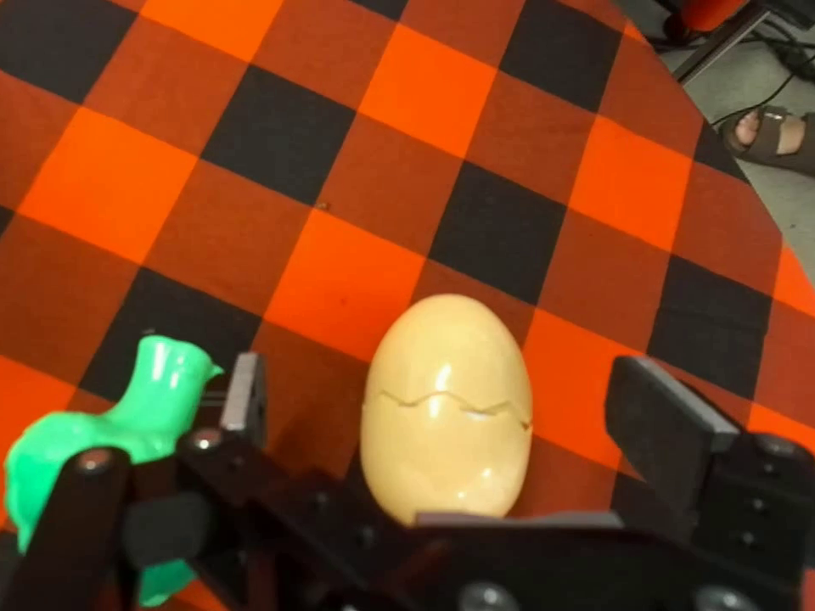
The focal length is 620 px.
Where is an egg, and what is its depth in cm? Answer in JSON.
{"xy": [447, 406], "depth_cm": 15.5}
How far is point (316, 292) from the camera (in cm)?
20.2
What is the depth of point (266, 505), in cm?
9.1
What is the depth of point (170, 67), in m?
0.214
